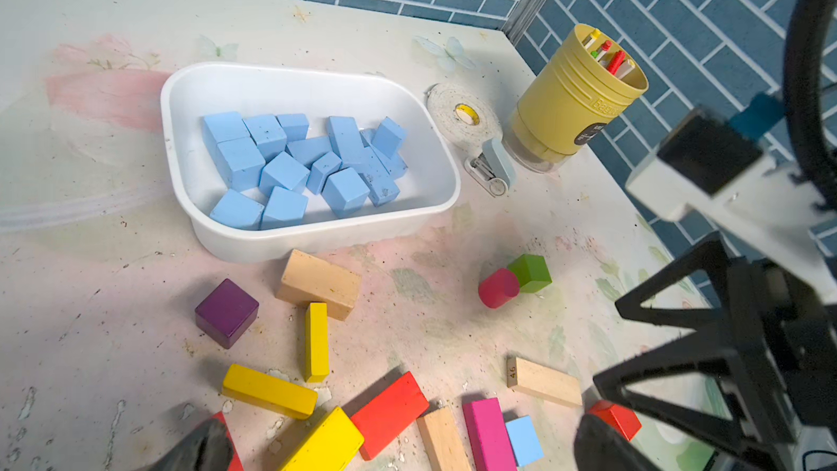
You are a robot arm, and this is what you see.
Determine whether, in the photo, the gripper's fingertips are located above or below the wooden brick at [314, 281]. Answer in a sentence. The gripper's fingertips appear below the wooden brick at [314, 281] in the photo.
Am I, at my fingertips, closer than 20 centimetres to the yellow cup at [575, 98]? nope
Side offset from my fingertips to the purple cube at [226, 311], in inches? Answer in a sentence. I need to move sideways to line up with the purple cube at [226, 311], and the move is 4.6 inches to the left.
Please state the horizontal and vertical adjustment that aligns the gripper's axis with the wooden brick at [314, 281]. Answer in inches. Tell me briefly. You'd move 2.6 inches to the left and 3.0 inches down.
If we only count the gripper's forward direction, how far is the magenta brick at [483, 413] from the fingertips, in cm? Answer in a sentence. The gripper's remaining advance to be level with the magenta brick at [483, 413] is 12.8 centimetres.
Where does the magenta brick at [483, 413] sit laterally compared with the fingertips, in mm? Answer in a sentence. Taken left-right from the claw, the magenta brick at [483, 413] is located 68 millimetres to the right.
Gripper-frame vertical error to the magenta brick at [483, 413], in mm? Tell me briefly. Move the gripper 174 millimetres down.
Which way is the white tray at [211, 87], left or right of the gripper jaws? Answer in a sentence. To line up with the white tray at [211, 87], the gripper must shift left.
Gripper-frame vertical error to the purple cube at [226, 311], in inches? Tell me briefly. Go 2.8 inches down.
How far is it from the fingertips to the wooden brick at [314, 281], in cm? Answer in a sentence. The wooden brick at [314, 281] sits 19.1 centimetres from the gripper's fingertips.
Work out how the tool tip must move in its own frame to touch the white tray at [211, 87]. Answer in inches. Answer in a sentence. It's 6.3 inches to the left, 1.8 inches up and 10.1 inches forward.
